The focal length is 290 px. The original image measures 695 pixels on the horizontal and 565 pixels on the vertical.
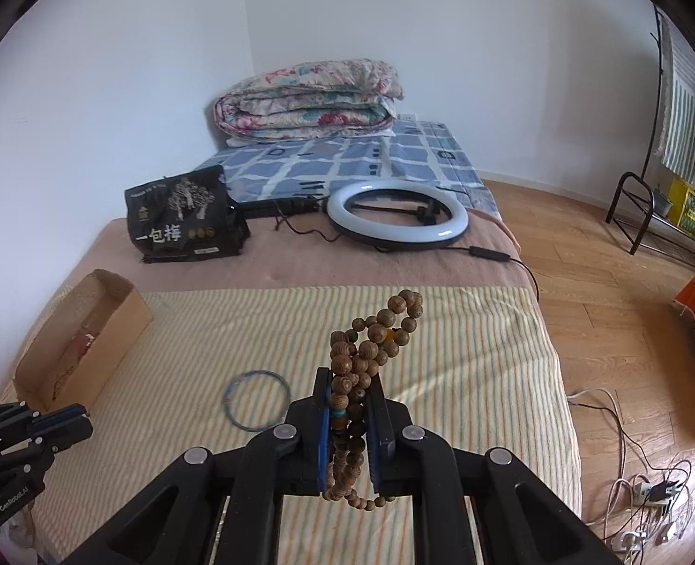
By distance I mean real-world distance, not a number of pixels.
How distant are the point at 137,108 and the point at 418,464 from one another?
1.067m

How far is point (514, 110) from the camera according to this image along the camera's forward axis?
3.821 feet

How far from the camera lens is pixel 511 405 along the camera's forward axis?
0.241m

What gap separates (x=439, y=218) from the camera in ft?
1.586

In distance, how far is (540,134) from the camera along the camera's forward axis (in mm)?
1205

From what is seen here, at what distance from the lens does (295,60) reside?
3.868 feet

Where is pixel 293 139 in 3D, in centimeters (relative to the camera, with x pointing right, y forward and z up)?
(-21.5, 104.7, 57.8)

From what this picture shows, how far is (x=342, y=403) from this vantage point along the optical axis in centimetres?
9.2

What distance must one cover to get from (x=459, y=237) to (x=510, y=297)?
0.452 ft

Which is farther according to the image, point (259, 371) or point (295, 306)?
point (295, 306)

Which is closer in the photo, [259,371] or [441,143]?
[259,371]

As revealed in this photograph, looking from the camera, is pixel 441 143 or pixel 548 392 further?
pixel 441 143

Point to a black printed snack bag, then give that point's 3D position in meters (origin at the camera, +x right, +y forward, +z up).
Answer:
(183, 220), at (-0.277, 0.427, 0.110)

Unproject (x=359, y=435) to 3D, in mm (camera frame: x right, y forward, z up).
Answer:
(5, 98, -57)

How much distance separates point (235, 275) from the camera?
419mm

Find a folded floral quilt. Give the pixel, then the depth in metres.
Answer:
(308, 100), 0.942 metres

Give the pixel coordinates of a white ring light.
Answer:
(397, 217)

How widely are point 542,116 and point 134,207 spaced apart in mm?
1815

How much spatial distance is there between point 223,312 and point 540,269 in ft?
3.392

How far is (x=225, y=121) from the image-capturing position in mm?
980
